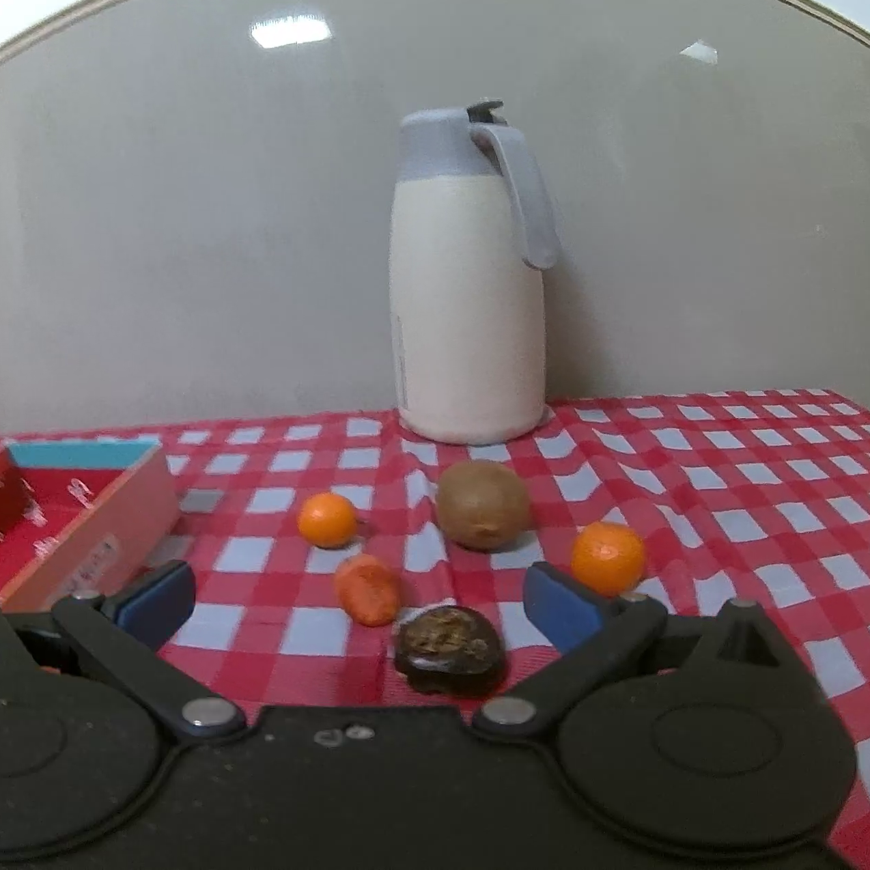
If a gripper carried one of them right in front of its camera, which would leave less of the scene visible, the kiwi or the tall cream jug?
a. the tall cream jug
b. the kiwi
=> a
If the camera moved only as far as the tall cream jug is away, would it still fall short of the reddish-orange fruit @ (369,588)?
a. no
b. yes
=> a
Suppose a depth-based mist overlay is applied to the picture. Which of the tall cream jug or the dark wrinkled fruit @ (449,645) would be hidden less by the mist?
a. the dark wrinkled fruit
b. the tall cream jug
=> a
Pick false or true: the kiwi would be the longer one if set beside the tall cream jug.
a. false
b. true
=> a
